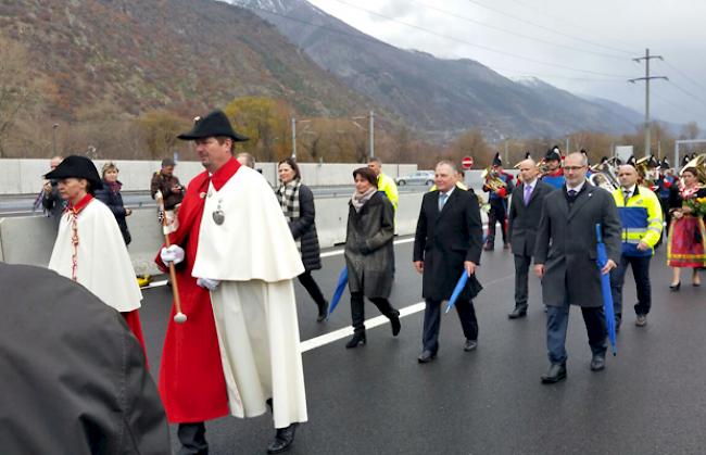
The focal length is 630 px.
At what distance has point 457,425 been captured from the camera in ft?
14.8

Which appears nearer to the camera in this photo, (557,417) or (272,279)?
(272,279)

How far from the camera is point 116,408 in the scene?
3.85 feet

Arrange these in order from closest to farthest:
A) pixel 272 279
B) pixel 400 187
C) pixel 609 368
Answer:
pixel 272 279
pixel 609 368
pixel 400 187

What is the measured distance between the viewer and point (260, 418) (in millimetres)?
4684

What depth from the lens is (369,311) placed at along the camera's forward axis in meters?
8.10

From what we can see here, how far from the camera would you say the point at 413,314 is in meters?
7.97

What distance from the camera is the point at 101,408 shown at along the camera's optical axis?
1.15 metres

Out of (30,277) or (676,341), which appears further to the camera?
(676,341)

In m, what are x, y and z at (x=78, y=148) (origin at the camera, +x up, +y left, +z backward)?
(6.44, 22.28, -51.28)

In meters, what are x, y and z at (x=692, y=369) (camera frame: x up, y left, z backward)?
(-1.28, -3.07, -5.70)

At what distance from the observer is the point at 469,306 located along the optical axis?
20.8 feet

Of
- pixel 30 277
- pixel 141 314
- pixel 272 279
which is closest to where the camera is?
pixel 30 277

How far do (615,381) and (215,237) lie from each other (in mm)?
3676

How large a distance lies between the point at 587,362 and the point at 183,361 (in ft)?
12.7

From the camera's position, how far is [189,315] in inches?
158

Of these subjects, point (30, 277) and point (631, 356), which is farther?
point (631, 356)

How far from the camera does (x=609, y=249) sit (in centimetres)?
561

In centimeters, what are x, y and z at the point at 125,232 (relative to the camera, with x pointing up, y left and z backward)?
(-8, 336, -933)

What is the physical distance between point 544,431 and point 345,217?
10.4 m

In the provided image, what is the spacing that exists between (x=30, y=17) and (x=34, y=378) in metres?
87.2

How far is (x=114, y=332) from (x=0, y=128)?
147 ft

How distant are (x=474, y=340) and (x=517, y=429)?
199cm
